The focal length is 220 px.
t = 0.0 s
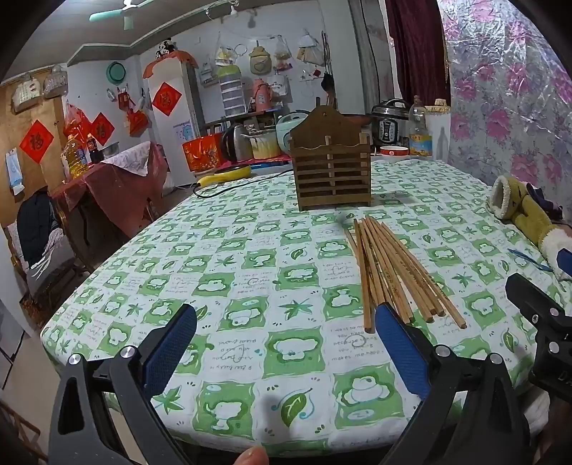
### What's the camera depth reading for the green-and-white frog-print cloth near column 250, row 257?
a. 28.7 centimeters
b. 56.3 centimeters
a

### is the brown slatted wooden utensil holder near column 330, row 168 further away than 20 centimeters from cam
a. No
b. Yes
b

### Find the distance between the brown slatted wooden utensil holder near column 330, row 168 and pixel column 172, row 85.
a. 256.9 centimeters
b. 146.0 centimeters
a

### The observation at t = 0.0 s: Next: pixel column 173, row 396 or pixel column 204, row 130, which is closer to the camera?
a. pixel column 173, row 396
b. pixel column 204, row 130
a

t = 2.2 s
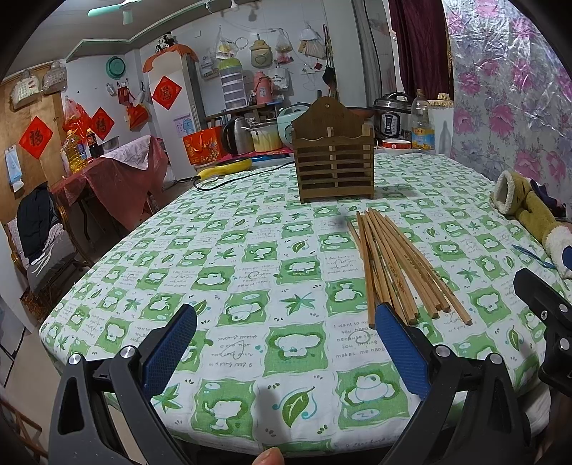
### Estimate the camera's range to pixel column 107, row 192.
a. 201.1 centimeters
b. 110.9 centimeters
b

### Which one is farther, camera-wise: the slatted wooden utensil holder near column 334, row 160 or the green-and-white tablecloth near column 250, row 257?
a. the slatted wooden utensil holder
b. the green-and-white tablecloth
a

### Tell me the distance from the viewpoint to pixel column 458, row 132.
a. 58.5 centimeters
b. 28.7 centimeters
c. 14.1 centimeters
a

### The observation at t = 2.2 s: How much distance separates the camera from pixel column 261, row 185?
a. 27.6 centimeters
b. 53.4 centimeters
b

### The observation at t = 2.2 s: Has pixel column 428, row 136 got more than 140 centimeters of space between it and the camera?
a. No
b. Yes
a

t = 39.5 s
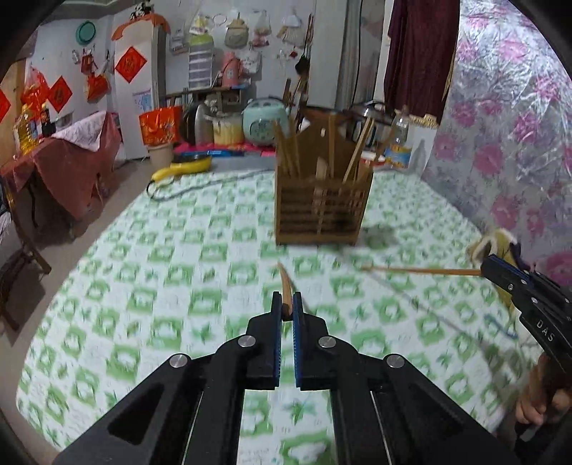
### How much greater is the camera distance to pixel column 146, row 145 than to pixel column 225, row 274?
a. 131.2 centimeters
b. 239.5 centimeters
a

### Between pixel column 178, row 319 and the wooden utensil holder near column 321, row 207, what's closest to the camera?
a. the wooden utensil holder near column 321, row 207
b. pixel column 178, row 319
b

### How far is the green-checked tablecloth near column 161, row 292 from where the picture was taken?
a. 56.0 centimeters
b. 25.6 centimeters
b

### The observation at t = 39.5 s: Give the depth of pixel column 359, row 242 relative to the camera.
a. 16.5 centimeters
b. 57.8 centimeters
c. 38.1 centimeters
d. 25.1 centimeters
c

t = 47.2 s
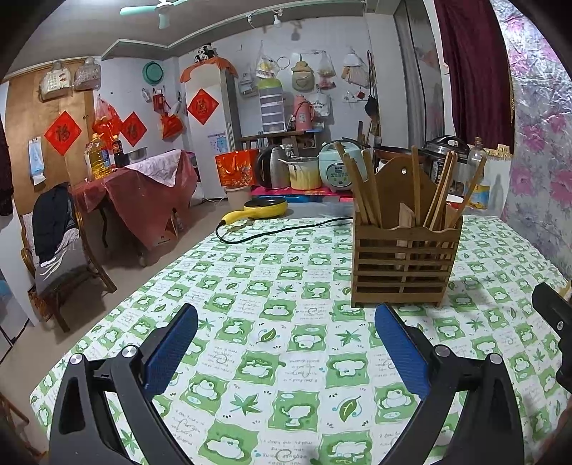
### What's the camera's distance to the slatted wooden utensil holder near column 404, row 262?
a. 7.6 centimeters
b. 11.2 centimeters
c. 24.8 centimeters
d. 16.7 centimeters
c

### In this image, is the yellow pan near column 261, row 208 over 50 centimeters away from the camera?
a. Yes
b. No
a

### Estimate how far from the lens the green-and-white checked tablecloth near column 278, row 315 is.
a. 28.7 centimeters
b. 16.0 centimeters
a

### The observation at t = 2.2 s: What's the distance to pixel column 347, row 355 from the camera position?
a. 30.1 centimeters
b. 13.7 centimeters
b

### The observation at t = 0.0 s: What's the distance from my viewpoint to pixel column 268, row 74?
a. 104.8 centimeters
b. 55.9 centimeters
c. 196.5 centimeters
c

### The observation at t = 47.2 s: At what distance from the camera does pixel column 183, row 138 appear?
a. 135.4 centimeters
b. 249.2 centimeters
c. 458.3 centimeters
b

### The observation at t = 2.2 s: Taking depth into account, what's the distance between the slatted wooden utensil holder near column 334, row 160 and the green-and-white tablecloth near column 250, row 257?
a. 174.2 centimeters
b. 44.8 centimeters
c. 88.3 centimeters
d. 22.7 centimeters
d

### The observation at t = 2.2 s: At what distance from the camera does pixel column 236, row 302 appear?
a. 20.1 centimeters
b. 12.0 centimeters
a

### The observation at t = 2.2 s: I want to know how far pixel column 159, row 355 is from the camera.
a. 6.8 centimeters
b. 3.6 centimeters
a

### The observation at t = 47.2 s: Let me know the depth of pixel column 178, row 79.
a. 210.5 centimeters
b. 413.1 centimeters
a

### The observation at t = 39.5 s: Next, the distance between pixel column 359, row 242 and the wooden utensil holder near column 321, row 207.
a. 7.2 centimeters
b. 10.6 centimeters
b

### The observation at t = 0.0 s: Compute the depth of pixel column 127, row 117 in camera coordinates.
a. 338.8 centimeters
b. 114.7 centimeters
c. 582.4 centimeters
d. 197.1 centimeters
d

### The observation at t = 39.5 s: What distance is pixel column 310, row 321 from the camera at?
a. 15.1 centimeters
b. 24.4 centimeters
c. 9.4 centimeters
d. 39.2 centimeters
c

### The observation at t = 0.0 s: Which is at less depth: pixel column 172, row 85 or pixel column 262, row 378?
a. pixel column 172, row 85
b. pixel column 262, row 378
b

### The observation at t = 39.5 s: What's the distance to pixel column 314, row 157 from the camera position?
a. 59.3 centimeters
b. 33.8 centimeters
b

